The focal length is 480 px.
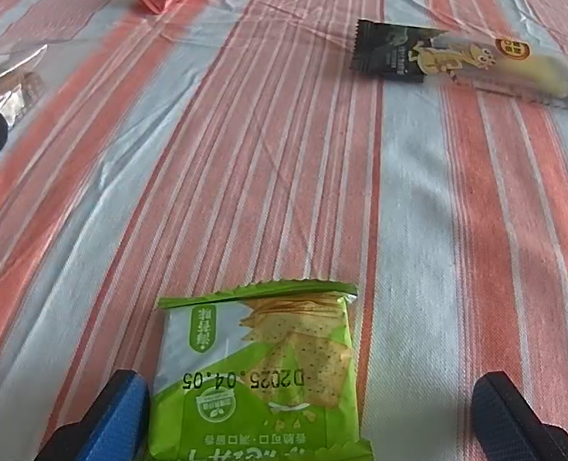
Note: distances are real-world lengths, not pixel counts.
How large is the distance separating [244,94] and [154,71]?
5.6cm

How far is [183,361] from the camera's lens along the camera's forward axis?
117mm

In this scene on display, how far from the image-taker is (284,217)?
0.160 meters

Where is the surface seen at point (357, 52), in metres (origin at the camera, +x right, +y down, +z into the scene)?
(0.035, -0.087, 0.217)

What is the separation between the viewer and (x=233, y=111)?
201 millimetres

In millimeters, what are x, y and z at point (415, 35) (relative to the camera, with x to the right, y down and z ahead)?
(64, -97, 214)

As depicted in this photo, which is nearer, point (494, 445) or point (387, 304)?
point (494, 445)

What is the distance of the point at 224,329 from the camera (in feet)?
0.400

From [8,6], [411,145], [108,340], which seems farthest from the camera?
[8,6]

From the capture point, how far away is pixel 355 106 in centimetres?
19.9

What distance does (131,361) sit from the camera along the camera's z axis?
0.420ft

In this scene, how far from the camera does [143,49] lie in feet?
0.805

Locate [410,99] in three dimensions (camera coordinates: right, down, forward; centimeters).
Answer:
(5.6, -5.9, 20.2)

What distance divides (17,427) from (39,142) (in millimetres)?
133

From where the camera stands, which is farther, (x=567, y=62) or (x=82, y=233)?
(x=567, y=62)

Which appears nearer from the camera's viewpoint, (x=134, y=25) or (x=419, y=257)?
(x=419, y=257)

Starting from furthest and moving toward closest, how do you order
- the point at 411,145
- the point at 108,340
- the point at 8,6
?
the point at 8,6
the point at 411,145
the point at 108,340

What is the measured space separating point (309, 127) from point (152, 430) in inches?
5.15

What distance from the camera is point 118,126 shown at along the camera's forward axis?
7.86 inches

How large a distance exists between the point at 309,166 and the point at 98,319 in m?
0.092

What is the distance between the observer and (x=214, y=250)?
15.3 centimetres

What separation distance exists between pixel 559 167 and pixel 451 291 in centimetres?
8.4

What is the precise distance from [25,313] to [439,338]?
0.130 metres
